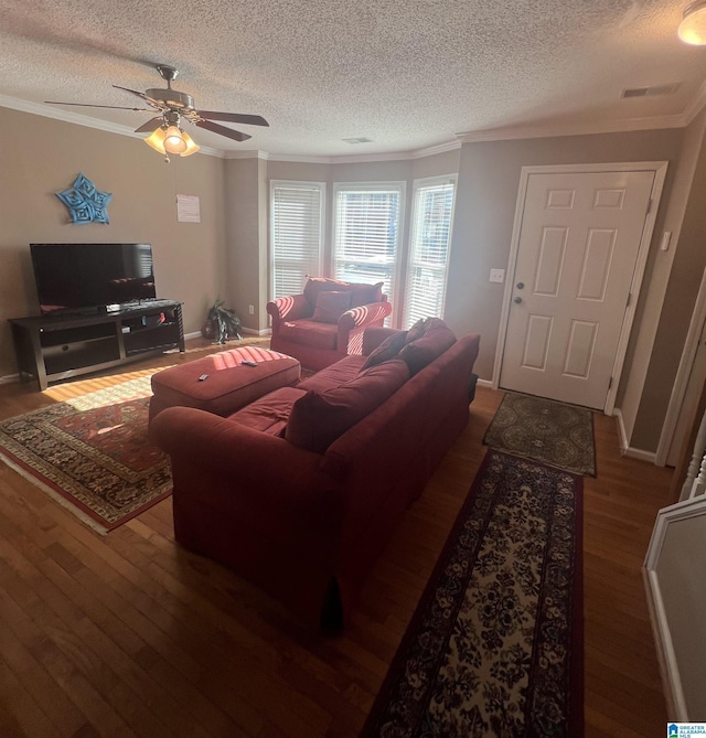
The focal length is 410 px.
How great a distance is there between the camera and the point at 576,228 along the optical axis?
3.52 m

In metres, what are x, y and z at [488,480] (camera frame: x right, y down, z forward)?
(0.86, 0.71, 2.60)

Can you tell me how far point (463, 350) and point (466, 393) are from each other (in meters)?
0.55

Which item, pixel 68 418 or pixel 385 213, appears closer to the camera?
pixel 68 418

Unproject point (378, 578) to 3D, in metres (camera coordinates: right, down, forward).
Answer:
(0.12, 0.94, 1.84)

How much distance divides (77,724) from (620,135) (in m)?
4.60

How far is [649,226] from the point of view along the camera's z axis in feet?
10.7

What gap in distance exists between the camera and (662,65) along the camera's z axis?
88.7 inches

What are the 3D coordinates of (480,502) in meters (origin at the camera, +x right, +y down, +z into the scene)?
(0.74, 0.78, 2.38)

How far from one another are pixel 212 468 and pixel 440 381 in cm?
127

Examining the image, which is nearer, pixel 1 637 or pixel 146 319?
pixel 1 637

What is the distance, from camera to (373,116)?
3.46 meters

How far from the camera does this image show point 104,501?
7.36 feet

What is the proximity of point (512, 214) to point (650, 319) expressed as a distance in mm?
1467

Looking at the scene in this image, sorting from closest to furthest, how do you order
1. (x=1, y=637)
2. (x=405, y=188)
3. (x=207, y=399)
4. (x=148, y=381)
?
(x=1, y=637) → (x=207, y=399) → (x=148, y=381) → (x=405, y=188)

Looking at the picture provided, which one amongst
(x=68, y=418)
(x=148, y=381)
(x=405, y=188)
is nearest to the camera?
(x=68, y=418)

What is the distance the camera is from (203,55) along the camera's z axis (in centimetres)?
243

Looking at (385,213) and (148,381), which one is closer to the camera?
(148,381)

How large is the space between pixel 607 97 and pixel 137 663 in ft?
13.1

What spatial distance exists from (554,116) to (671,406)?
2337mm

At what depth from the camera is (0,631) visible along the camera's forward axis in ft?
5.00

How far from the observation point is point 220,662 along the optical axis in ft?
4.78

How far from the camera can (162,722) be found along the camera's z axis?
50.1 inches
